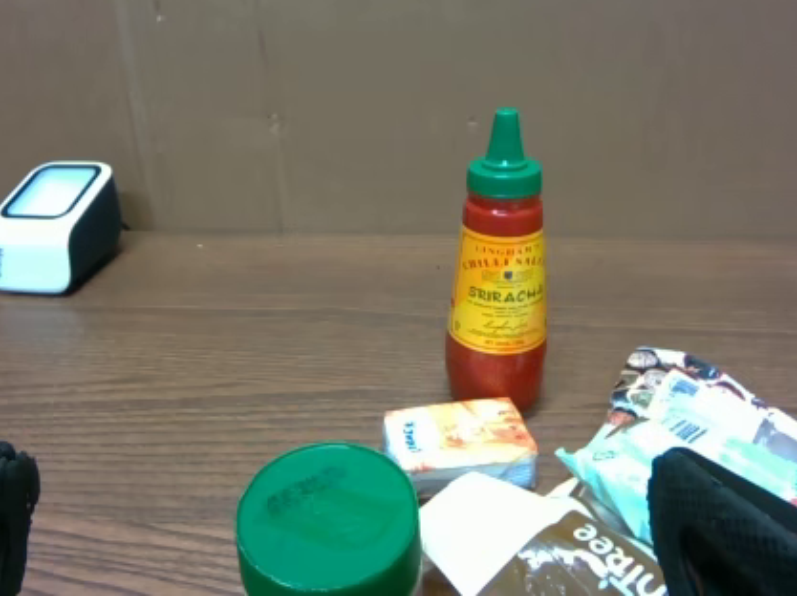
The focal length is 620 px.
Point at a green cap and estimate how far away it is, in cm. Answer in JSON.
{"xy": [327, 512], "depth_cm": 21.7}
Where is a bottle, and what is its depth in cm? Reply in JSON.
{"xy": [497, 310], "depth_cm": 35.5}
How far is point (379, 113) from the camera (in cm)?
58.9
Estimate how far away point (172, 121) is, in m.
0.62
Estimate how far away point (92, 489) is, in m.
0.34
